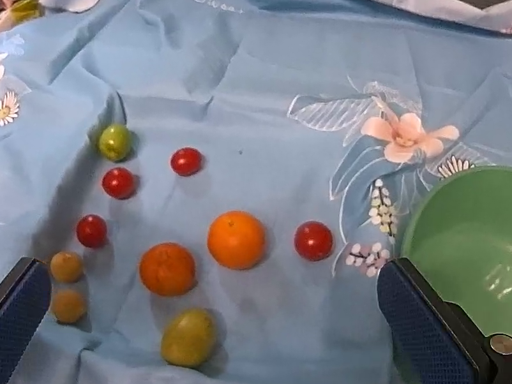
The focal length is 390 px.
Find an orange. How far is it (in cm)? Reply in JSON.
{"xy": [236, 240], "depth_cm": 28.2}
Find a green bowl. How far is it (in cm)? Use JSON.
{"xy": [498, 240], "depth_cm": 26.9}
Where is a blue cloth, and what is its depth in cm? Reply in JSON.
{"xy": [329, 99], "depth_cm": 39.7}
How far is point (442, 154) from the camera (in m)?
0.337
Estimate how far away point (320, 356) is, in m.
0.232
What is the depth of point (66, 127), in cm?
41.4
